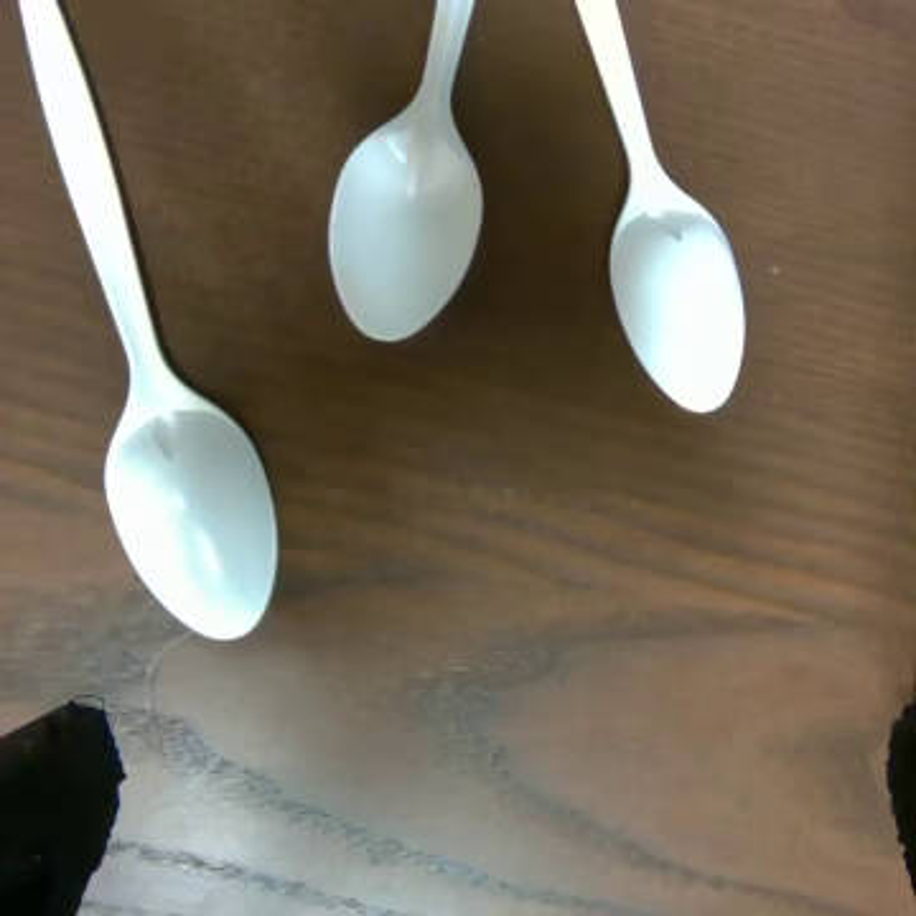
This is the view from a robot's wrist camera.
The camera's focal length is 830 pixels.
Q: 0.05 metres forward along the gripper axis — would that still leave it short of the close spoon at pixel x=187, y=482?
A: Yes.
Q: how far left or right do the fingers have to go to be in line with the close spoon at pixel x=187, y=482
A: Left by 7.4 centimetres.
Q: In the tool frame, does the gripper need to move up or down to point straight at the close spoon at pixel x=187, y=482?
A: Down.
